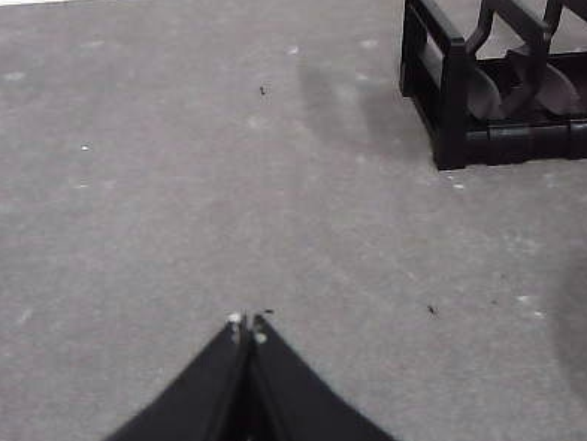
What's the depth of the surface at (326, 60) in this frame? Its depth is about 0.555 meters.
How far into the scene is the surface at (427, 208), counting from the camera? Roughly 0.371 meters from the viewpoint.
Check if the surface at (311, 96) is closer to camera than the surface at (200, 35). Return a boolean. True
What's the depth of the surface at (350, 111) in this frame? Its depth is about 0.473 meters.
